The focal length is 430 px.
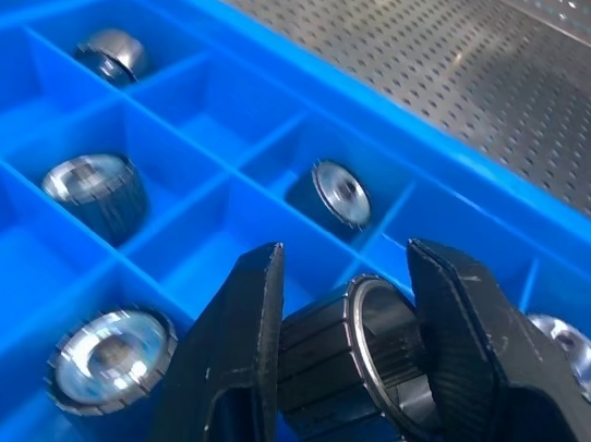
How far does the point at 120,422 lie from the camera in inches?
4.42

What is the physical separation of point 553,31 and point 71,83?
0.477 meters

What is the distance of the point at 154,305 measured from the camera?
0.130m

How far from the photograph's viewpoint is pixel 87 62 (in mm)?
191

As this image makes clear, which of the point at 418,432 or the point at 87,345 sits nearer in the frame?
the point at 418,432

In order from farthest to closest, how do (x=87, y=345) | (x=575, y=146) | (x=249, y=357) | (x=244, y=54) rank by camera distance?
(x=575, y=146)
(x=244, y=54)
(x=87, y=345)
(x=249, y=357)

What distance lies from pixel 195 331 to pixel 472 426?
0.141ft

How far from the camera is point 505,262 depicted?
6.85 inches

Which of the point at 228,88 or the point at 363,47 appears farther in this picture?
the point at 363,47

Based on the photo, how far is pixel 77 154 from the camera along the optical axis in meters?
0.166

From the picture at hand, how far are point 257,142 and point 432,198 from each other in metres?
0.089

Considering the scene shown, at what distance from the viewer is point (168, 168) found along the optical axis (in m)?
0.179

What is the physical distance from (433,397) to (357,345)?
0.68 inches

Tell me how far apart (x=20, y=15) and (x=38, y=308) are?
0.126 metres

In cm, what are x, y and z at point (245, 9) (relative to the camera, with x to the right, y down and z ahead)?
(-3.8, -16.4, 32.9)

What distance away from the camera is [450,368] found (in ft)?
0.227

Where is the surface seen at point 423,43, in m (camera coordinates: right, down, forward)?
(0.108, -0.150, 0.356)

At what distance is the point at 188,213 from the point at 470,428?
0.113 meters

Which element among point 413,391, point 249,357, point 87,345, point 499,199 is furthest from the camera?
point 499,199

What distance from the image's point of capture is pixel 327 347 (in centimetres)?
8.0

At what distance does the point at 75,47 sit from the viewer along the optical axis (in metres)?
0.201

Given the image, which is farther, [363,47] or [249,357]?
[363,47]

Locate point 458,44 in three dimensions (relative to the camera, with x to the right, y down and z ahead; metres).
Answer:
(0.144, -0.156, 0.372)
